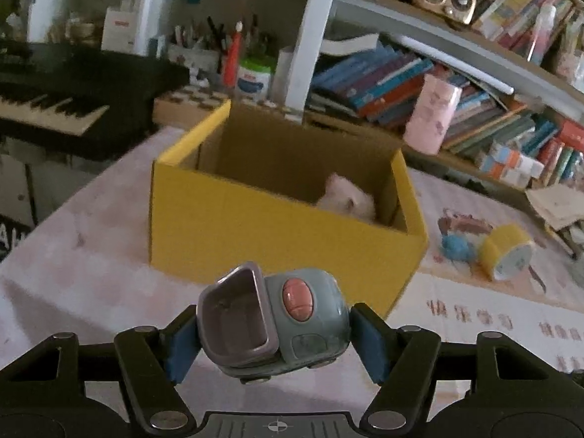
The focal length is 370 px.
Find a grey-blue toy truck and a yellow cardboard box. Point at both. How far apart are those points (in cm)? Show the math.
Grey-blue toy truck: pixel (278, 321), depth: about 12.2 cm
Yellow cardboard box: pixel (278, 227), depth: about 30.0 cm
Offset in the image plane: about 2.9 cm
Depth offset = 30.0 - 12.2 = 17.8 cm
Straight-line distance = sqrt(offset in the image plane^2 + depth offset^2) = sqrt(2.9^2 + 17.8^2) = 18.0 cm
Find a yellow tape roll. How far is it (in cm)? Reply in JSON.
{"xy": [504, 259], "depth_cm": 45.2}
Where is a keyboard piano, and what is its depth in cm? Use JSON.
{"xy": [29, 88], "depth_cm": 61.3}
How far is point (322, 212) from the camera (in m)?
0.286
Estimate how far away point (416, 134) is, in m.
0.746
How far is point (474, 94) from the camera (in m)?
0.740
